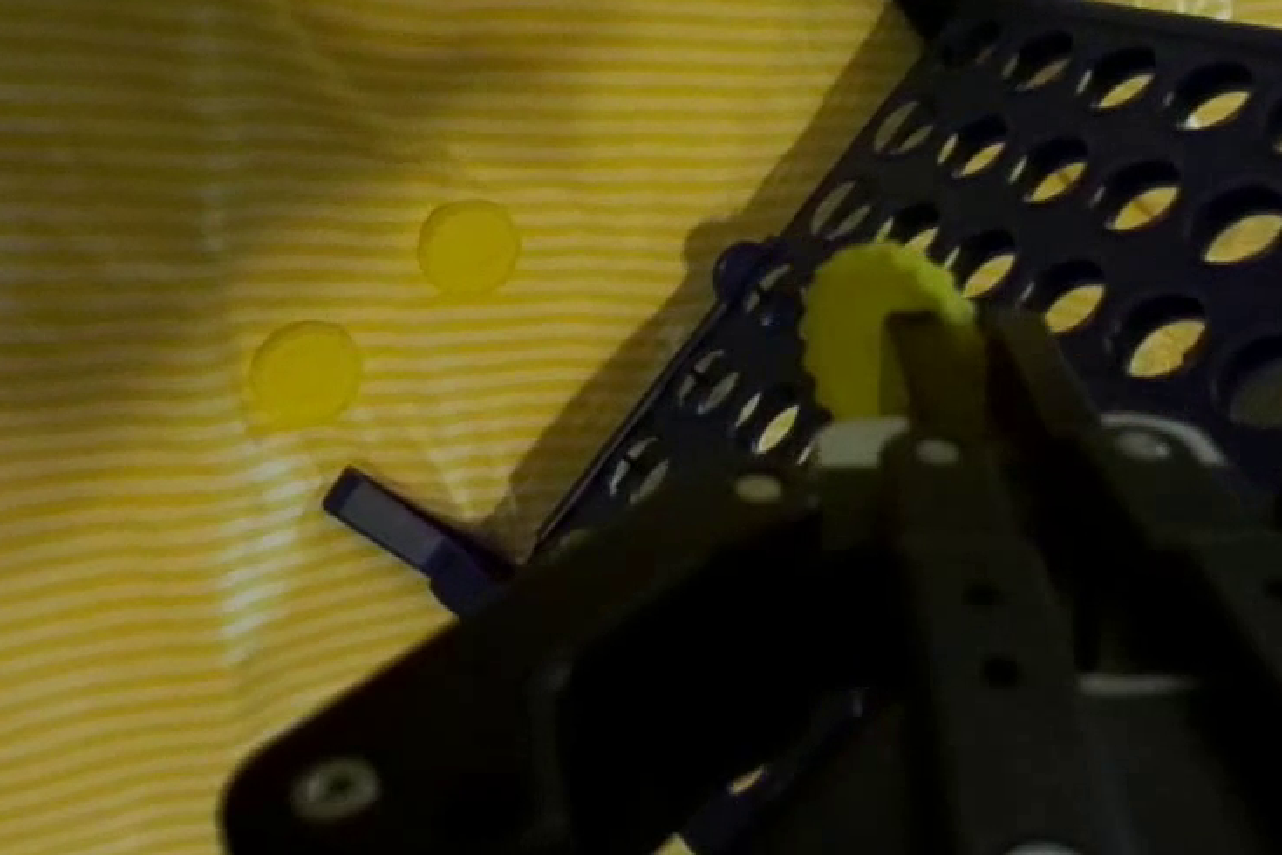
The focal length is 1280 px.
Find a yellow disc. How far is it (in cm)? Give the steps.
Position in the image: (470, 239)
Endpoints: (419, 248), (518, 248)
Size in the image = 518 - 419 = 99 px
Physical size ≈ 3.2 cm
Distance from the camera = focal length · physical size / size in the image = 1280 · 3.2 / 99 = 41.4 cm
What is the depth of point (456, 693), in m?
0.093
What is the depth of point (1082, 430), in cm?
13.3
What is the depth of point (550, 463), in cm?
44.3
